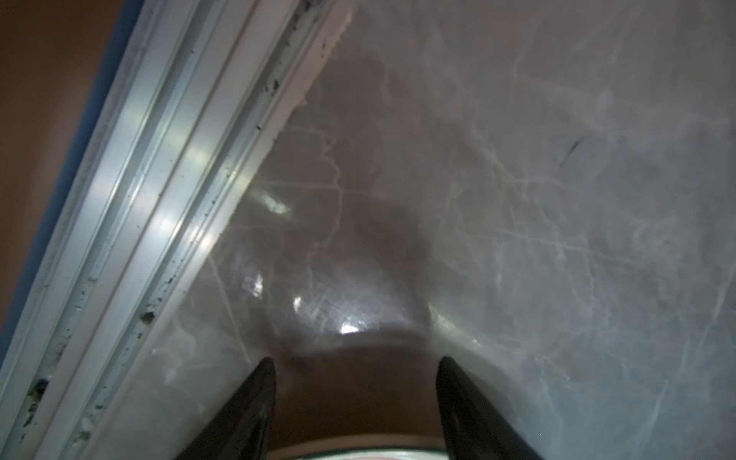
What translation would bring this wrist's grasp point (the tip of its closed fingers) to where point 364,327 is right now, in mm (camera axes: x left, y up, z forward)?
(-2, 14, 3)

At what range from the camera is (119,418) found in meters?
0.10

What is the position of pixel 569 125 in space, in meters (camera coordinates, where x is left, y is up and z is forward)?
(-0.066, 0.030, 0.081)

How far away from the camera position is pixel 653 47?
7.6 cm

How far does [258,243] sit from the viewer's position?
0.273 feet

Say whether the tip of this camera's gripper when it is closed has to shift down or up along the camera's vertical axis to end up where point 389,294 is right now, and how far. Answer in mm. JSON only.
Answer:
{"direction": "up", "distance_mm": 27}

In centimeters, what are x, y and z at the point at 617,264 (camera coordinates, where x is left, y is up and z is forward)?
(-10.0, -1.4, 9.9)

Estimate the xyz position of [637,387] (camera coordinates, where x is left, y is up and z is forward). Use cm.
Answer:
(-13.3, -7.2, 12.3)

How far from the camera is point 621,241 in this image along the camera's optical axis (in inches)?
3.79

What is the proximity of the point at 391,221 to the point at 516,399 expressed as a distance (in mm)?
104

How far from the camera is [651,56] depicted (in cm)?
7.6

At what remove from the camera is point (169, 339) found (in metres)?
0.09

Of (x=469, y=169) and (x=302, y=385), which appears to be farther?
(x=302, y=385)

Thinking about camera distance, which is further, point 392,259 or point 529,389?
point 529,389

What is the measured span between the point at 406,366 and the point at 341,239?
0.06 meters

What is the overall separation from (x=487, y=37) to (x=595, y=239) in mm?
78

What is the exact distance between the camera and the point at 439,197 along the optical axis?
0.279 feet

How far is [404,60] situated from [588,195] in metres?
0.08

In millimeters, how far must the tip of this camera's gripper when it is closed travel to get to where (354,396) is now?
22

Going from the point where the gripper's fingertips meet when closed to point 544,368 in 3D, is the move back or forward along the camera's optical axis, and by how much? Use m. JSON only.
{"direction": "forward", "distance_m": 0.019}

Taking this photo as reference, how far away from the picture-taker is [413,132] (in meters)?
0.08

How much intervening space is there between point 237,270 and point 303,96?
2.19 inches

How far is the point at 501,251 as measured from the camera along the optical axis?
9.3cm

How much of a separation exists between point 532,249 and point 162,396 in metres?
0.15
